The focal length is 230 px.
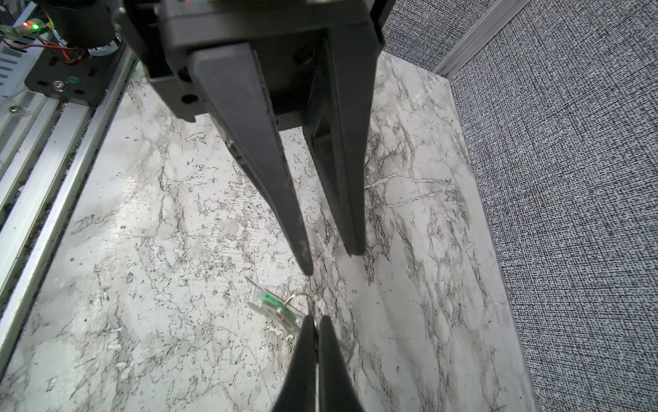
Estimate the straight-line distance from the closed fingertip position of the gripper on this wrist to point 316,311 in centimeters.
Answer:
24.4

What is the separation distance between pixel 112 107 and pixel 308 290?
0.359 meters

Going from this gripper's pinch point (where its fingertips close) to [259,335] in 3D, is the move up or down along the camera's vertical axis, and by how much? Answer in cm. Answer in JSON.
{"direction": "down", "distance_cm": 10.9}

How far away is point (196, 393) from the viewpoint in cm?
24.4

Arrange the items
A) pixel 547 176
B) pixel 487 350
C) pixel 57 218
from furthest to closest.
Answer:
1. pixel 547 176
2. pixel 487 350
3. pixel 57 218

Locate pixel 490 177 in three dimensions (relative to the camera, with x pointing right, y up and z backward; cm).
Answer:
(42.4, 4.6, -56.7)

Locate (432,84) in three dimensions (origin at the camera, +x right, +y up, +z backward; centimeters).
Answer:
(31.6, 29.3, -64.1)

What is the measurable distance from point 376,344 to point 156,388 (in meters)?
0.268

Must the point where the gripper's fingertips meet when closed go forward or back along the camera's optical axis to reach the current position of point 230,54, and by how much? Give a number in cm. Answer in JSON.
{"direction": "back", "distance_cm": 2.3}

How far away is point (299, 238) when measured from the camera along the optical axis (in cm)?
9.2

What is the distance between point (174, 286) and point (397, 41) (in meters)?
0.759

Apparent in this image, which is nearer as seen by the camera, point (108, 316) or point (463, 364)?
point (108, 316)

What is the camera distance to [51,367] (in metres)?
0.213

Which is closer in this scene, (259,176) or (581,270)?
(259,176)

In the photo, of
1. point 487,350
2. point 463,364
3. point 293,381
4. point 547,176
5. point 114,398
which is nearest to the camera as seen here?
point 293,381

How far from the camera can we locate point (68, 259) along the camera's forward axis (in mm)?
244

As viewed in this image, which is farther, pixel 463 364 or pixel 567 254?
pixel 567 254

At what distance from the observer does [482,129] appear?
23.78 inches

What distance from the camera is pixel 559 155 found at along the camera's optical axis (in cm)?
45.4

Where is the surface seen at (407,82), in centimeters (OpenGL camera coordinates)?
(23.1, 27.9, -59.8)

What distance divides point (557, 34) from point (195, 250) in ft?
2.563

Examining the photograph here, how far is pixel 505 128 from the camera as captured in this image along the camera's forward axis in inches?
21.79

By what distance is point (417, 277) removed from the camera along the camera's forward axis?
0.399m

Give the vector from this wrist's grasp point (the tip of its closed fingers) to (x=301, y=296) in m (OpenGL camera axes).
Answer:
(-0.024, -0.077, -0.223)

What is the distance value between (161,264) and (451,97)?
760mm

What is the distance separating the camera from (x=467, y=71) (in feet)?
2.191
